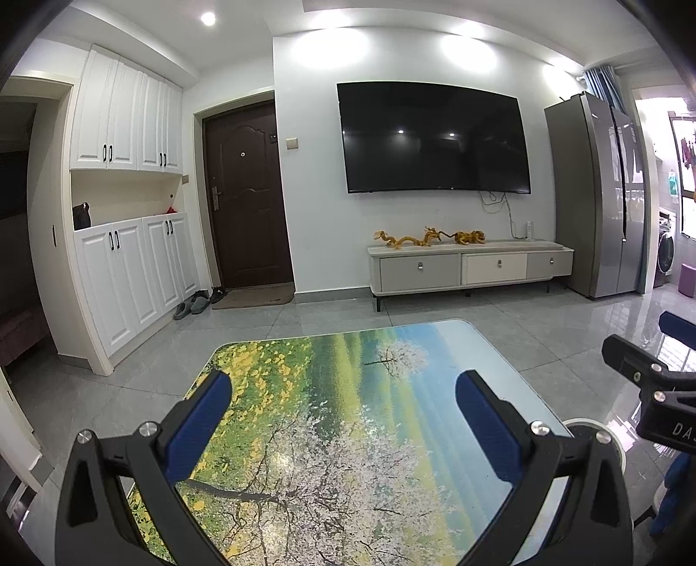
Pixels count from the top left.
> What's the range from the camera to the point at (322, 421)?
About 343mm.
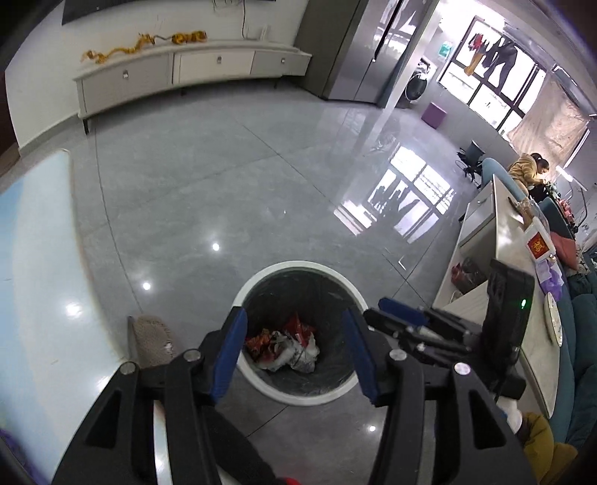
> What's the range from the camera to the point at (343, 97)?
About 1768mm.
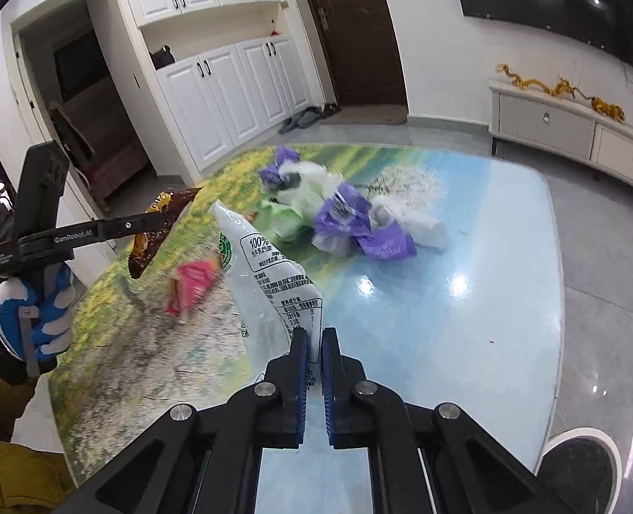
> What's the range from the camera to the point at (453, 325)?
About 170mm.
